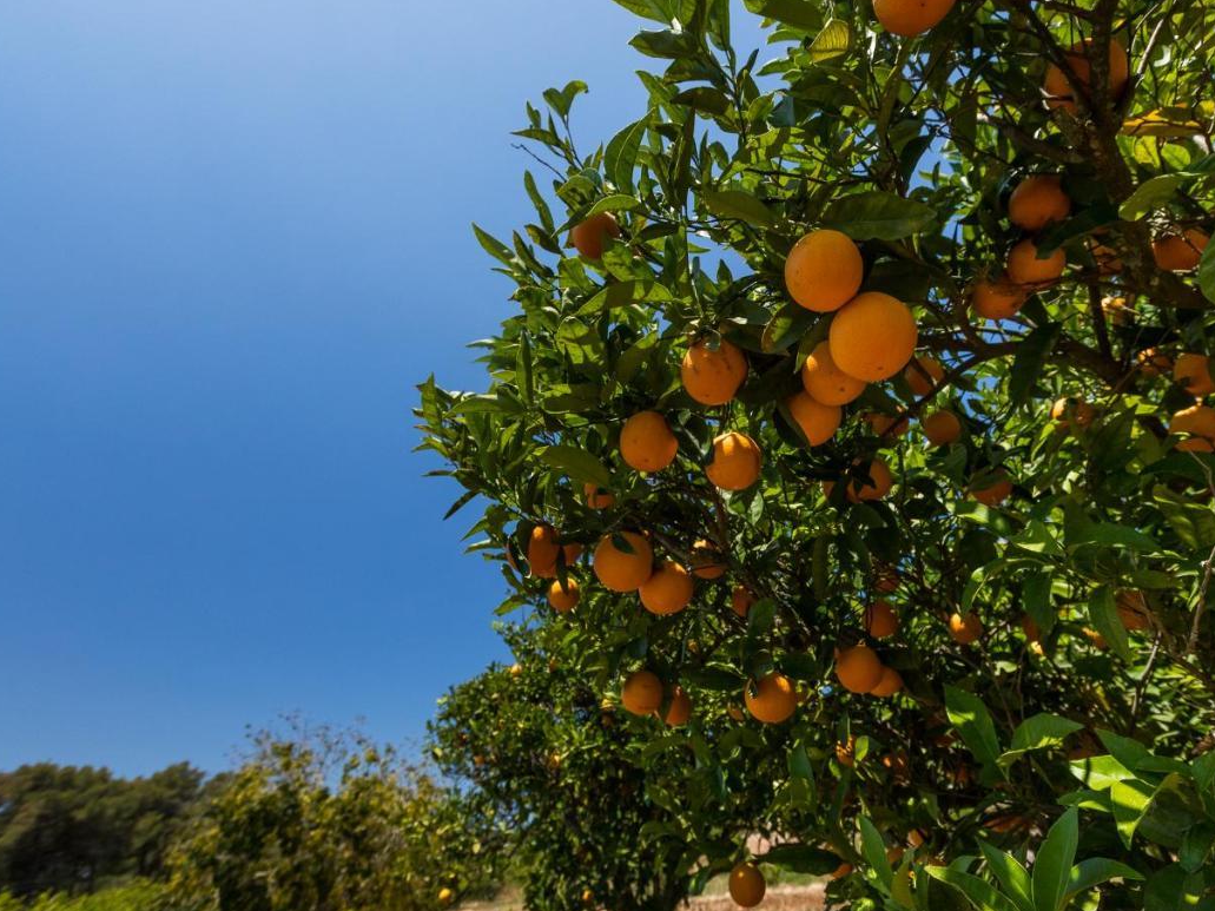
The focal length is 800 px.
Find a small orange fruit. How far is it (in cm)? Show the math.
Location: (872, 336)
Opposite edges: (839, 368), (906, 304)
Apparent span = √((906 − 839)² + (368 − 304)²) = 93 px
Physical span ≈ 6.5 cm
Distance = focal length × physical span / apparent span = 800 × 6.5 / 93 = 55.9 cm
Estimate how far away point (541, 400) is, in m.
0.78
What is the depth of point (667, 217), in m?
0.69
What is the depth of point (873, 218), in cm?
57.6
